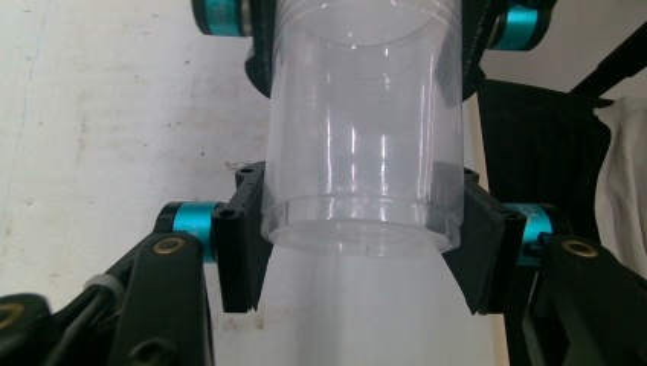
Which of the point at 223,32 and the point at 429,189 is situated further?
the point at 223,32

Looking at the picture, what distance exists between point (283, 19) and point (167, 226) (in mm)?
60

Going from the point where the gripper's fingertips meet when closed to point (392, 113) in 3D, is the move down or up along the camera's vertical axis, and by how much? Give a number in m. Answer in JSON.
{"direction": "up", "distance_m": 0.024}

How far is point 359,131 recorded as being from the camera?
0.258 feet

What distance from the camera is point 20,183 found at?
0.205m

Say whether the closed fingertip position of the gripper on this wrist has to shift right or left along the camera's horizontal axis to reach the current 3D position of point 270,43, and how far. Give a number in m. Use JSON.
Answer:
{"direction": "left", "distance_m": 0.023}

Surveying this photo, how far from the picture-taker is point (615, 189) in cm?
33.8

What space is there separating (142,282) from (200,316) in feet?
0.051

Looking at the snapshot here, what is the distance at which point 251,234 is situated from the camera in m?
0.083

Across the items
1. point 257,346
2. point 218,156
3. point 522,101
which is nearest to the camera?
point 257,346

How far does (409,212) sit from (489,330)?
170mm

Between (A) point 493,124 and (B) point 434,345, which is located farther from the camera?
(A) point 493,124

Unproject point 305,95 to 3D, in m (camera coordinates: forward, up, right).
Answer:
(0.083, 0.022, -0.004)

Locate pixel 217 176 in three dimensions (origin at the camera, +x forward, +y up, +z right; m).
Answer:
(0.214, 0.004, -0.069)

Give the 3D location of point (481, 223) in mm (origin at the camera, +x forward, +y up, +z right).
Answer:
(82, -10, 39)

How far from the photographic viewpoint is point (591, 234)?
336 millimetres

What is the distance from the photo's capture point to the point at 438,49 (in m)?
0.083

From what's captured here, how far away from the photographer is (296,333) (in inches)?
7.63

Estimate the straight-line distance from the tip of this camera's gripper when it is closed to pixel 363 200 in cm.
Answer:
3.8

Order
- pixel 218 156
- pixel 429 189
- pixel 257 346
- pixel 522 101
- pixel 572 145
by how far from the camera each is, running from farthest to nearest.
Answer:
pixel 522 101
pixel 572 145
pixel 218 156
pixel 257 346
pixel 429 189

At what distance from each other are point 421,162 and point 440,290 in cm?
15.2

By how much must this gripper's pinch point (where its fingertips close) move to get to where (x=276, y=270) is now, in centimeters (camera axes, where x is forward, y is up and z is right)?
(8.8, -4.6, -3.8)

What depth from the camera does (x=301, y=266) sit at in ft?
0.667

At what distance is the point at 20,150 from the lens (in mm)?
210

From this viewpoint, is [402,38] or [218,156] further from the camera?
[218,156]

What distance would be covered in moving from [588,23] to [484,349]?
4.026ft

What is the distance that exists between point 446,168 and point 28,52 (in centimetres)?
28.8
